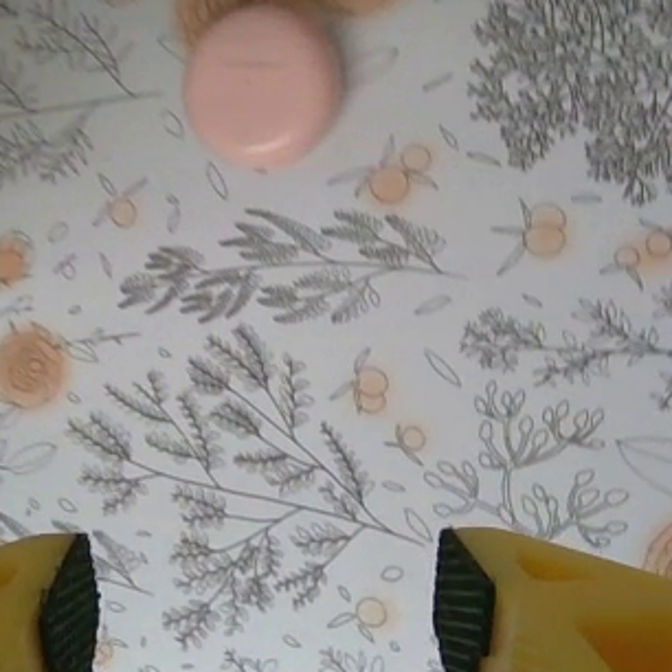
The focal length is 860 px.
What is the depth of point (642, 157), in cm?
23.8
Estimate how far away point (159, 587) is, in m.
0.281
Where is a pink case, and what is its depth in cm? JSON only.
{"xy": [266, 82], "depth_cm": 25.2}
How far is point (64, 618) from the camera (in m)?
0.080
